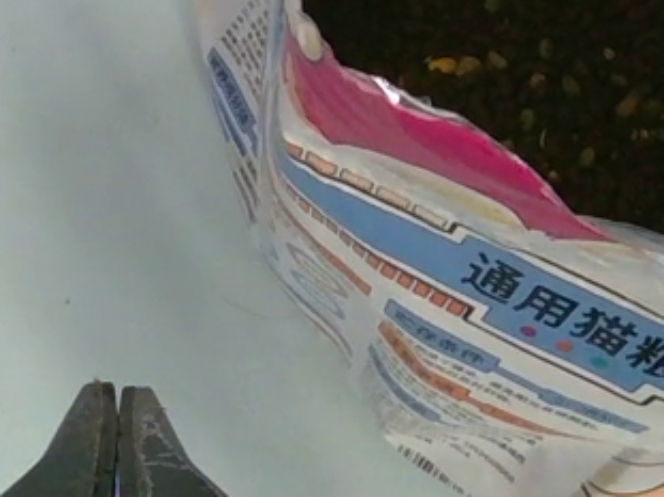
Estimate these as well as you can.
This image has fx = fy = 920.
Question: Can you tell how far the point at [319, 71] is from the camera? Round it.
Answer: 18 cm

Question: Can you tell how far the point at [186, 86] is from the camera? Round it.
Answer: 53 cm

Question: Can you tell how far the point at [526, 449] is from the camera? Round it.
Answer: 29 cm

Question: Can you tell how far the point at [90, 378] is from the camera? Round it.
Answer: 51 cm

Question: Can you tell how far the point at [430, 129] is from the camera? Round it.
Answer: 16 cm

